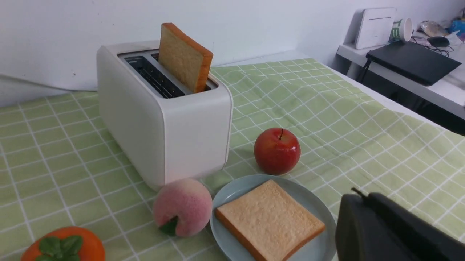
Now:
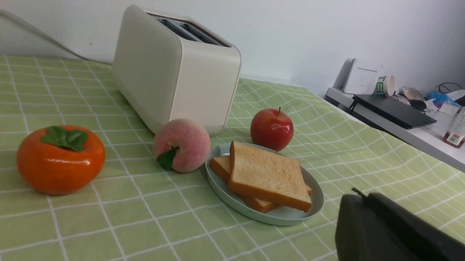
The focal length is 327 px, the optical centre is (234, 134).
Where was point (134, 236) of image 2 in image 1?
out of view
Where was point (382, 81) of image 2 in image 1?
[397, 26]
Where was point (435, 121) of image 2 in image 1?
[459, 64]
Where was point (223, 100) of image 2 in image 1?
[219, 142]
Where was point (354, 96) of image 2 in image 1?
[368, 54]
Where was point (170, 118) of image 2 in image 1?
[165, 181]
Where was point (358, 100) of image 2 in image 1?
[372, 59]
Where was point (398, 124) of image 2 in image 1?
[418, 82]
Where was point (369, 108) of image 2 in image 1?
[384, 65]
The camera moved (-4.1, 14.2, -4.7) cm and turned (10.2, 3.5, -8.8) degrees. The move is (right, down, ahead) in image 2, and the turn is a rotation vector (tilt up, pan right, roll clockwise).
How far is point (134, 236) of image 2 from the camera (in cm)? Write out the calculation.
Match in image 1: out of view, so can't triangulate
Estimated depth ≈ 32.7 cm
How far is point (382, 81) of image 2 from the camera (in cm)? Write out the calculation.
Match in image 1: (397, 26)
Lens distortion: small
Corrected for the turn = (397, 26) rotated by (-10.2, -3.5, 8.8) degrees = (377, 112)
Shift in y = 112 − 81 = 31 px
Pixels from centre = 112 − 134 = -22 px
Depth = (focal length × move down − pixels from centre × move ahead) / shift = (327 × 14.2 − (-22) × (-4.7)) / 31 = (4643.4 − 103.4) / 31 = 4540 / 31 = 146.5 cm
